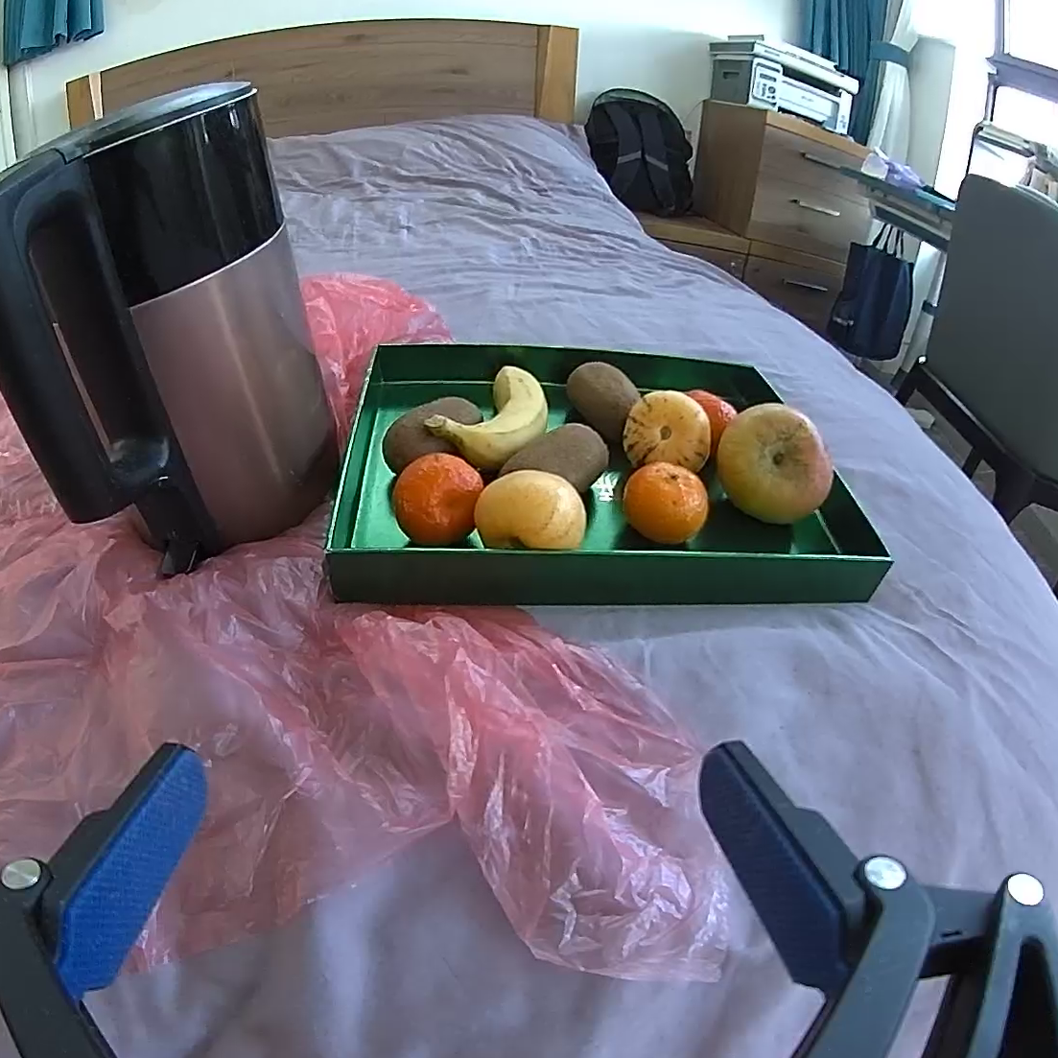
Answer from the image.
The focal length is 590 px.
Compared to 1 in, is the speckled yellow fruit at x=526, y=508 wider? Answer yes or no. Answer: Yes
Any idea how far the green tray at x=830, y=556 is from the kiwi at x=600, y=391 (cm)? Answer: 17.9 cm
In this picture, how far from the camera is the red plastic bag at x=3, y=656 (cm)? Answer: 23.2 cm
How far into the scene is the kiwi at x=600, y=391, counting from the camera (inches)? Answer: 14.2 in
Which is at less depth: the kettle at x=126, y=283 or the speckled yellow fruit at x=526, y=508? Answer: The kettle
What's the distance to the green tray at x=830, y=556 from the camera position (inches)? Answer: 10.1 in
